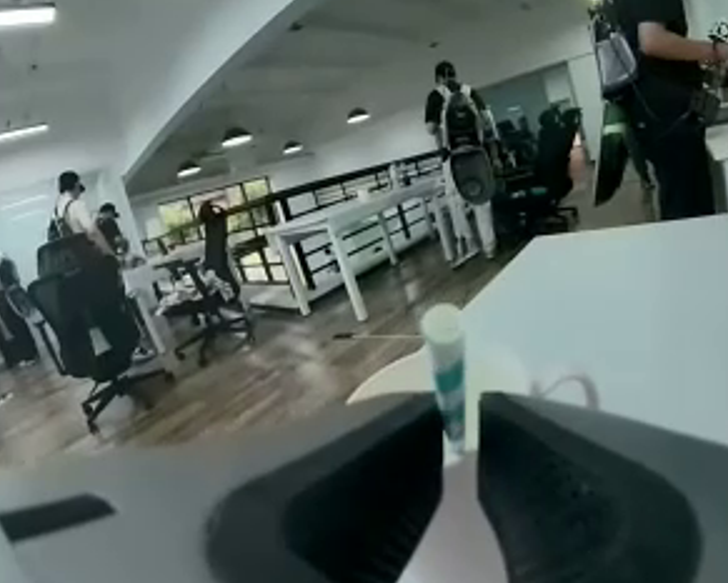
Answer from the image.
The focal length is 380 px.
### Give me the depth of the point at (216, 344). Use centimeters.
307.8 cm

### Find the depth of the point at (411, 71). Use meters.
4.082 m

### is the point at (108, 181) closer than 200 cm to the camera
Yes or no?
no

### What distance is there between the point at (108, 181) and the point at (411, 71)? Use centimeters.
449.0 cm

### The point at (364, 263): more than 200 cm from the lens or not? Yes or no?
yes

